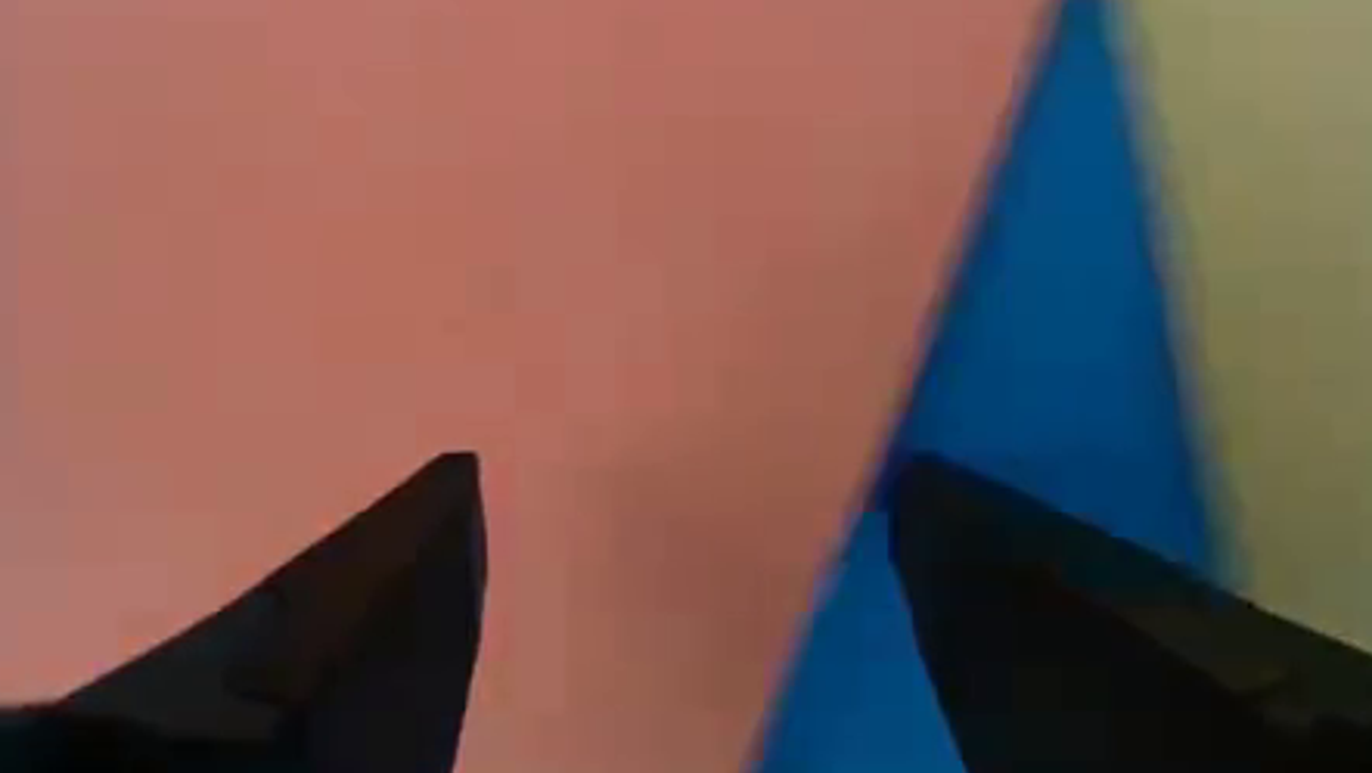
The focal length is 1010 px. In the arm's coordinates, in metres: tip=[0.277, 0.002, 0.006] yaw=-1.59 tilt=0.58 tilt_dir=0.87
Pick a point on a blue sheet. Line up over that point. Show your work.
Blue sheet: pixel (1044, 398)
Spot straight below the gripper: (759, 481)
Offset right in the picture ≈ 0.032 m
Offset up in the picture ≈ 0.012 m
Picture right, in the arm's axes = (cos(yaw), sin(yaw)) = (cos(-1.59), sin(-1.59)) = (-0.019, -1.000)
Picture up, in the arm's axes = (-sin(yaw), cos(yaw)) = (1.000, -0.019)
Move = offset right × picture right + offset up × picture up = 0.032 × (-0.019, -1.000) + 0.012 × (1.000, -0.019) = (0.011, -0.032) m
Target = tip + move = (0.277, 0.002) + (0.011, -0.032) = (0.288, -0.030) m
Distance to move = √(0.011² + (-0.032)²) = 0.034 m
Already lined up (within 0.02 m)? 0.034 ≥ 0.02, so no
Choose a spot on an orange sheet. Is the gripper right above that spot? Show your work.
Orange sheet: pixel (377, 113)
Spot straight below the gripper: (759, 481)
Offset right in the picture ≈ -0.058 m
Offset up in the picture ≈ 0.050 m
Picture right, in the arm's axes = (cos(yaw), sin(yaw)) = (cos(-1.59), sin(-1.59)) = (-0.019, -1.000)
Picture up, in the arm's axes = (-sin(yaw), cos(yaw)) = (1.000, -0.019)
Move = offset right × picture right + offset up × picture up = -0.058 × (-0.019, -1.000) + 0.050 × (1.000, -0.019) = (0.051, 0.057) m
Target = tip + move = (0.277, 0.002) + (0.051, 0.057) = (0.328, 0.059) m
Distance to move = √(0.051² + 0.057²) = 0.076 m
Lined up (within 0.02 m)? 0.076 ≥ 0.02, so no
